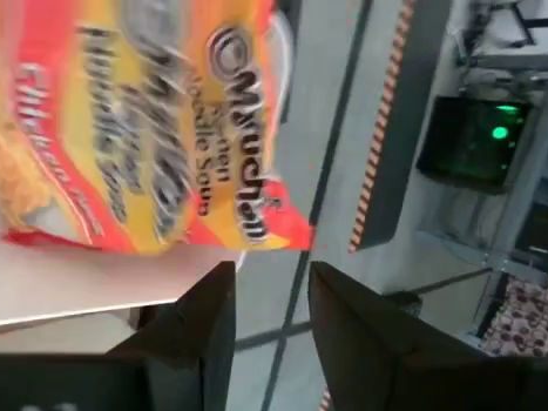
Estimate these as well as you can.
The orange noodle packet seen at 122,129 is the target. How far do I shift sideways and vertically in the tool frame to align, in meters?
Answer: It's 0.05 m to the left and 0.04 m up in the gripper's frame.
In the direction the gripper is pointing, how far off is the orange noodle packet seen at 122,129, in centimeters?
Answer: That'd be 5 cm.
